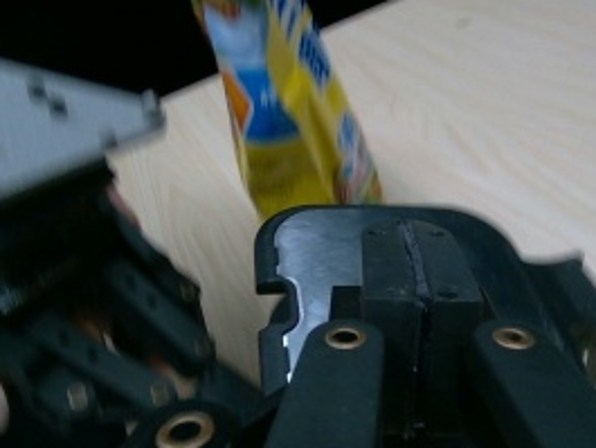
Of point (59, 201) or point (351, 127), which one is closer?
point (59, 201)

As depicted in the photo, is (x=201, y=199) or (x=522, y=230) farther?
(x=201, y=199)

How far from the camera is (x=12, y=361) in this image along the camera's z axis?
5.66 inches

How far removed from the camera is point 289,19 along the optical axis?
6.37 inches

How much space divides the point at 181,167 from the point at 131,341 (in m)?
0.23

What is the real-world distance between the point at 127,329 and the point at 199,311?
23 mm

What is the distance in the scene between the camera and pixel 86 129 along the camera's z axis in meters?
0.13

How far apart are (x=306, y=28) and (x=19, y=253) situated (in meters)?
0.12

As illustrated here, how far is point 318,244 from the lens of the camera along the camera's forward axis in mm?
132

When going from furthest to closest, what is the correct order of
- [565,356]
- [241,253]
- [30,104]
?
[241,253] > [30,104] > [565,356]

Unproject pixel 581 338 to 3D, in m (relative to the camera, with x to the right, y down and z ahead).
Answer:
(0.063, 0.026, 0.102)

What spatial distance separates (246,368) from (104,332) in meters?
0.08

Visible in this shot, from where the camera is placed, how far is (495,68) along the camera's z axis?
1.220ft

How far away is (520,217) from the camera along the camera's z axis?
0.836 ft

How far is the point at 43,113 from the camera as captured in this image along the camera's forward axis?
0.423ft

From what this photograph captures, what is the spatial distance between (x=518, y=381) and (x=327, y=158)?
5.41 inches

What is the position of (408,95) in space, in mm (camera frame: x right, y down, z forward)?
(87, -100, 375)

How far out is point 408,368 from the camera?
0.08 metres

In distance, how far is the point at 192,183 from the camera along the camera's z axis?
0.36 meters

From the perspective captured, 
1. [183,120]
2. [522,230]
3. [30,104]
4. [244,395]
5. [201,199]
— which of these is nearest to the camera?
[30,104]

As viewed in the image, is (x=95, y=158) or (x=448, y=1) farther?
(x=448, y=1)

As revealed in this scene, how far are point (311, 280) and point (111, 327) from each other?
86 mm

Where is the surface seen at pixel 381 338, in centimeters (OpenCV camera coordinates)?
(1.2, 1.6, 6.9)
